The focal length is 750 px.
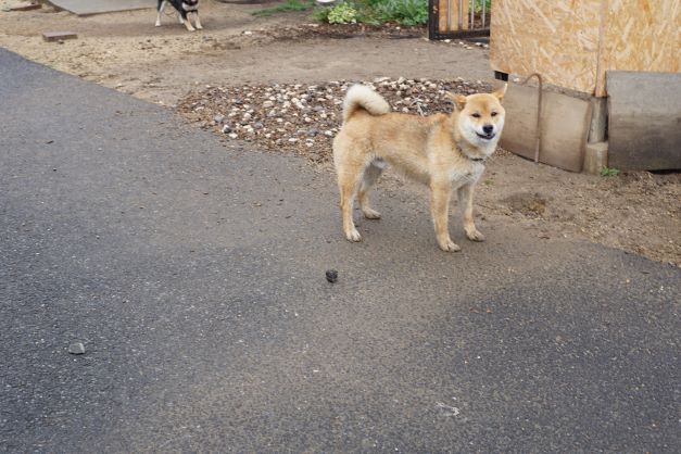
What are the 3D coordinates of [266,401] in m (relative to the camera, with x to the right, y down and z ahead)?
(-0.38, 0.89, 3.83)

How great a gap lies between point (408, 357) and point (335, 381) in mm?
473

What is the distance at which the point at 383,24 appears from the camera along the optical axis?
12.6 metres

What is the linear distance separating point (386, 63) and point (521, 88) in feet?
10.9

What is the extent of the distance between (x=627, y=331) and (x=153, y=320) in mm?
2843

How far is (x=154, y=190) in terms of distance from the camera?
660 centimetres

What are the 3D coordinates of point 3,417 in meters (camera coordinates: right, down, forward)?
(-1.69, 0.96, 3.75)

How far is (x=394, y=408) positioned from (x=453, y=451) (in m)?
0.41

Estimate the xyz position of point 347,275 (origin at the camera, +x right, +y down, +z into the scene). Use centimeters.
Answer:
(4, 33, 512)

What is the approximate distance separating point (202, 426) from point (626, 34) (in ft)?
16.5

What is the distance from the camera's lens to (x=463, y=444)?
3.51 m

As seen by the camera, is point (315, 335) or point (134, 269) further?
point (134, 269)

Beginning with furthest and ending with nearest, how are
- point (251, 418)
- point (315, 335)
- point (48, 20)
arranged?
point (48, 20) > point (315, 335) > point (251, 418)

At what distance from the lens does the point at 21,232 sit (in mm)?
5816

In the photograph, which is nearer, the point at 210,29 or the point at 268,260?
the point at 268,260

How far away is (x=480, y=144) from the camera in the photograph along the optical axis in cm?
521

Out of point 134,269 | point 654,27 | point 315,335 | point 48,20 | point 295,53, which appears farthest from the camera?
point 48,20

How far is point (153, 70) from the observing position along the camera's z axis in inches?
409

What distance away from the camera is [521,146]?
283 inches

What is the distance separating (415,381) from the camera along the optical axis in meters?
3.98

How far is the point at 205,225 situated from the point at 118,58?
6.06 meters

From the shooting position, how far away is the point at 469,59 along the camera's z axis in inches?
405

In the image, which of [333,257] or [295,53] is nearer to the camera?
[333,257]
